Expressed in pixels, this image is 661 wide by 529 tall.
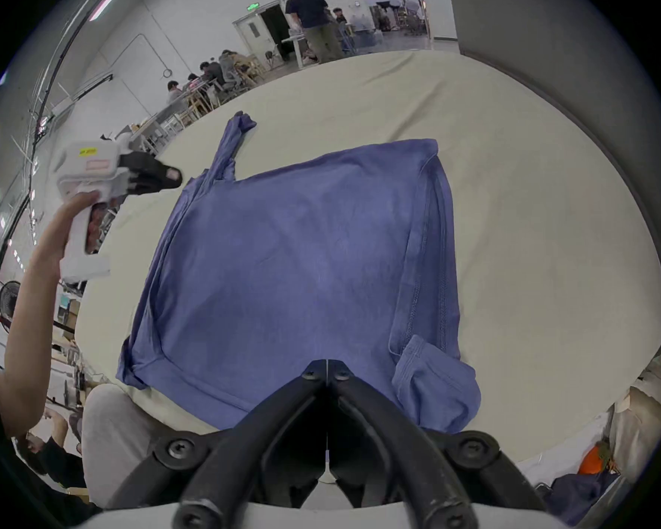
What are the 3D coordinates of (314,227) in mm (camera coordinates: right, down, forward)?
(-19, -43, 246)

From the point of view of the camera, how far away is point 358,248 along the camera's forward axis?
21.7 cm

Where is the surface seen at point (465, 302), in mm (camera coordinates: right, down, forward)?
(122, 33, 164)

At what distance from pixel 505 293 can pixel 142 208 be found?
95.5cm

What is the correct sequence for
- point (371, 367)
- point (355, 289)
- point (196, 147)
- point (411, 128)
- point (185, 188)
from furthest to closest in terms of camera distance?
point (196, 147)
point (185, 188)
point (411, 128)
point (355, 289)
point (371, 367)

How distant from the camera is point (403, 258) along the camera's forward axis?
199mm

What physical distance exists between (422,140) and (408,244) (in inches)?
7.39

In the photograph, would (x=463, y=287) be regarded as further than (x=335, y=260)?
No

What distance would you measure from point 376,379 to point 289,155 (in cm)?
36.7

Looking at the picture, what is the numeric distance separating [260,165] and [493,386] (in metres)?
0.46

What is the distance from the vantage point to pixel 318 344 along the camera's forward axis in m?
0.19

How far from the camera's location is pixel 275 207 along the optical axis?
28.1cm

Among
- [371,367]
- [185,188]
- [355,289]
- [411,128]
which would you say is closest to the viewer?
[371,367]

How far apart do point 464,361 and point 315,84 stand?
850 millimetres

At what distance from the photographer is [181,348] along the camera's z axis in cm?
22.7

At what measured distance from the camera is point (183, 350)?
0.738 ft

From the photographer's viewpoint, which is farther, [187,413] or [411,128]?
[411,128]

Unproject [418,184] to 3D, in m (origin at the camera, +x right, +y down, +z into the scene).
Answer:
(0.106, -0.096, 0.230)

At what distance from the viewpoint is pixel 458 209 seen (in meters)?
0.21

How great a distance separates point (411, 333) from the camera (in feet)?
0.55

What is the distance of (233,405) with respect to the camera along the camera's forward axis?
17.8 cm

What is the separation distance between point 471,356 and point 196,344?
1.003 feet
